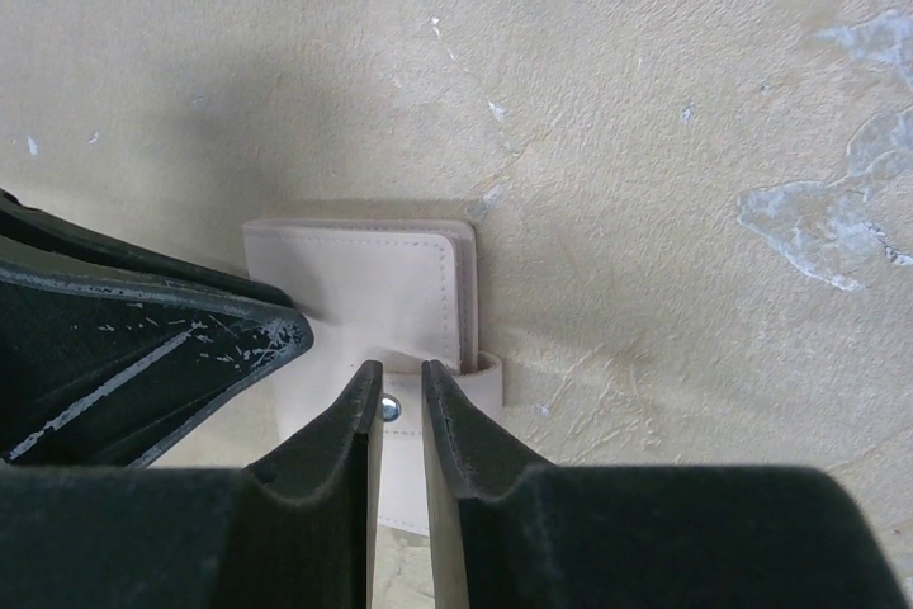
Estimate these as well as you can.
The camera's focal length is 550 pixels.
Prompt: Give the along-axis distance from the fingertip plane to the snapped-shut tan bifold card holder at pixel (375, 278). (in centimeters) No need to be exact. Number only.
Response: 3

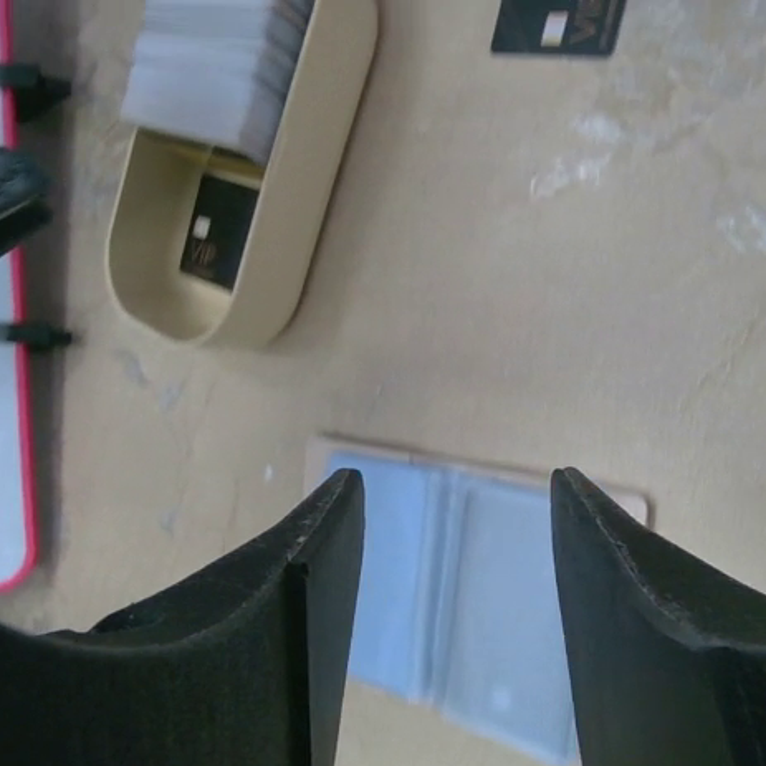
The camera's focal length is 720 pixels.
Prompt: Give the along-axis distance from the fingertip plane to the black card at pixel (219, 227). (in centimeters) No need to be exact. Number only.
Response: 22

